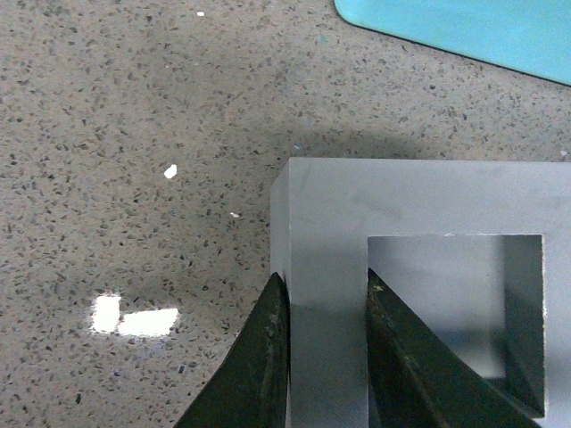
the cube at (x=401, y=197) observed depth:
90 mm
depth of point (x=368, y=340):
90 mm
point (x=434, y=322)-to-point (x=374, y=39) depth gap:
71 mm
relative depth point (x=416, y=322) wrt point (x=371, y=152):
-102 mm
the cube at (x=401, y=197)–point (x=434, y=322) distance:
45 mm
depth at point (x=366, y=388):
86 mm
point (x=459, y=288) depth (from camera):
111 mm
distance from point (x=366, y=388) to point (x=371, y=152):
121 mm
